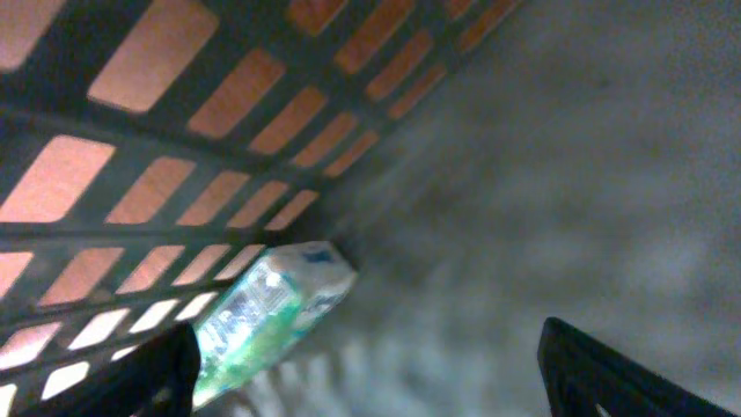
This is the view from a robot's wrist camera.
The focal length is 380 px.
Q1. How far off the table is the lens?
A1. 188 mm

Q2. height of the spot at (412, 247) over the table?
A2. 0 mm

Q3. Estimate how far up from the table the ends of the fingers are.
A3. 98 mm

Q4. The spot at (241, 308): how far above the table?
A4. 53 mm

